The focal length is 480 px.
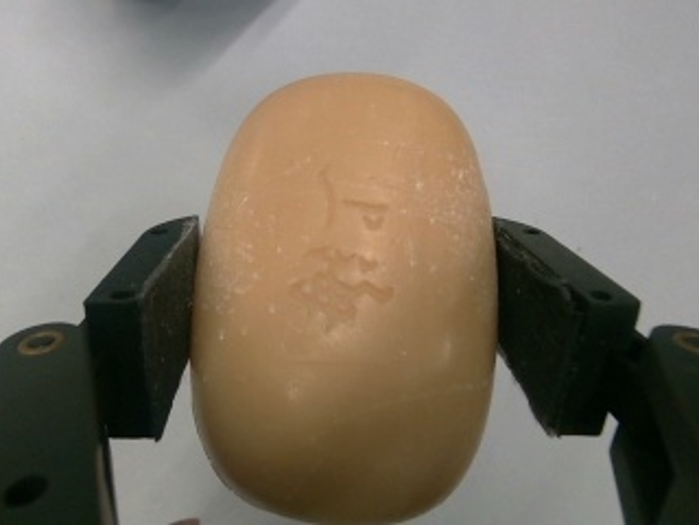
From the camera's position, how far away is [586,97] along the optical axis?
0.211m

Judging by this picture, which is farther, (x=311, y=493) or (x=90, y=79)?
(x=90, y=79)

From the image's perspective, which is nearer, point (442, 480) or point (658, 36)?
point (442, 480)

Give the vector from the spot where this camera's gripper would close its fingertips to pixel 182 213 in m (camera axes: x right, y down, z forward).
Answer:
(-0.063, -0.015, 0.079)

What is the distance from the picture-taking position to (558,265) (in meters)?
0.085

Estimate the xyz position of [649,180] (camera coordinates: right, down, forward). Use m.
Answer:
(0.123, -0.034, 0.204)

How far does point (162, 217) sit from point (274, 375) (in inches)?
5.26

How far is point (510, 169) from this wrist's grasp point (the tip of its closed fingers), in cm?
12.1

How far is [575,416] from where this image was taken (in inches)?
3.15

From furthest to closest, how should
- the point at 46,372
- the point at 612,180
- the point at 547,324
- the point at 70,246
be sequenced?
the point at 612,180
the point at 70,246
the point at 547,324
the point at 46,372

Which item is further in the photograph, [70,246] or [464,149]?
[70,246]

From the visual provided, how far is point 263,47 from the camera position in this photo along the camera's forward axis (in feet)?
0.672

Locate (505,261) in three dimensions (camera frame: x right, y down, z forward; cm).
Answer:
(3.0, 0.0, 9.6)

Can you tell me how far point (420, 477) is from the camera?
0.078m

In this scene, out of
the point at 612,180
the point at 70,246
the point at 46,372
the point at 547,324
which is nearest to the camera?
the point at 46,372

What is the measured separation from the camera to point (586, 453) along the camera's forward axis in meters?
0.178

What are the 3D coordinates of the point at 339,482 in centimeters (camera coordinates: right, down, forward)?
(-0.2, 3.4, 7.4)

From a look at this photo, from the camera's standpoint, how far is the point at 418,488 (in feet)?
0.257

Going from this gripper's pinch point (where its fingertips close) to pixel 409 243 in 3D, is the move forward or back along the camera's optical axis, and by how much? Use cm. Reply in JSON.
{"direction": "back", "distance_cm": 2.8}

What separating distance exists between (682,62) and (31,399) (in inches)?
10.49

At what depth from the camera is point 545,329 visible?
0.083 m

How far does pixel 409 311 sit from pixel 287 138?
39 millimetres

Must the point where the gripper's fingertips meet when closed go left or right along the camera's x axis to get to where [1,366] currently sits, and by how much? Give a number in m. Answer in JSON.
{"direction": "left", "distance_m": 0.045}

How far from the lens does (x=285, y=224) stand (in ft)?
0.263

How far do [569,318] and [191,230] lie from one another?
7.0 cm

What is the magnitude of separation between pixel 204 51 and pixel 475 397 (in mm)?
187

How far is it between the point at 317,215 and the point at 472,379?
0.038 meters
